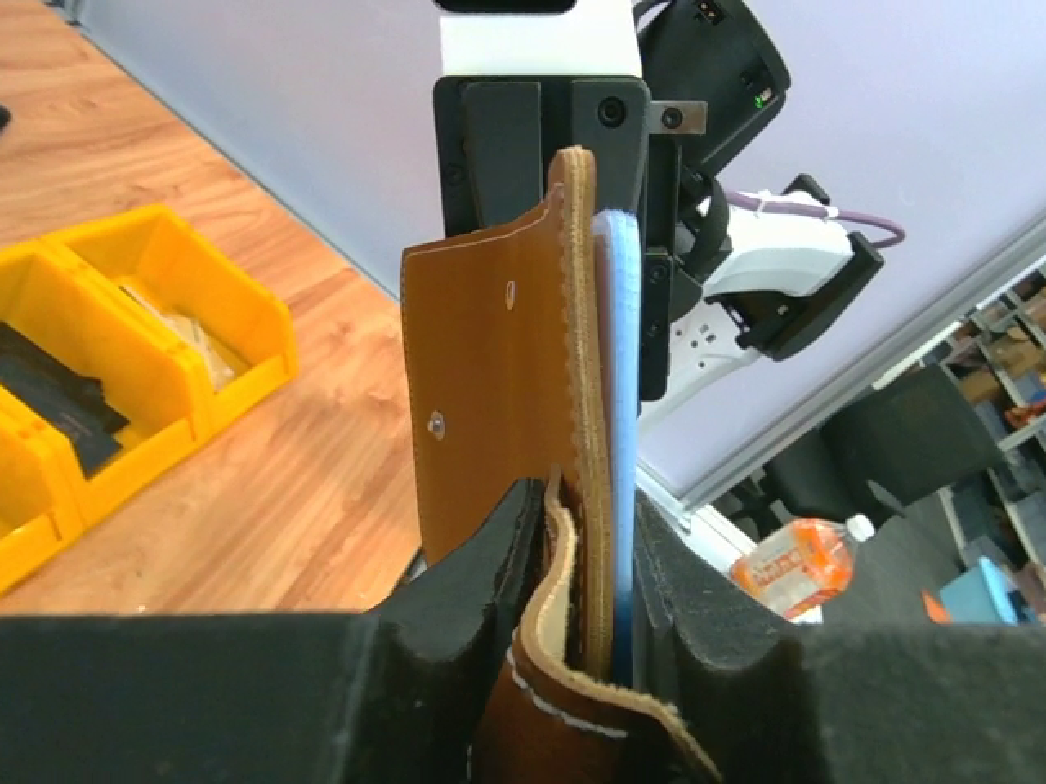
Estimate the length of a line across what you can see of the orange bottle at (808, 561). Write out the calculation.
Physical span ≈ 10.3 cm
Opposite edges: (786, 525), (831, 597)
Span in the image = √((831 − 786)² + (597 − 525)²) = 85 px
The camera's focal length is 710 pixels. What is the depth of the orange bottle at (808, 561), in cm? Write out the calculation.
Distance = focal length × physical span ÷ span in the image = 710 × 10.3 ÷ 85 = 86.0 cm
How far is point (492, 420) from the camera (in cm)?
15.6
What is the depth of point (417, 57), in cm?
81.4
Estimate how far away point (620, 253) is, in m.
0.11
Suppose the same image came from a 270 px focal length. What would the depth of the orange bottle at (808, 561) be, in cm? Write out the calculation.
Distance = focal length × physical span ÷ span in the image = 270 × 10.3 ÷ 85 = 32.7 cm
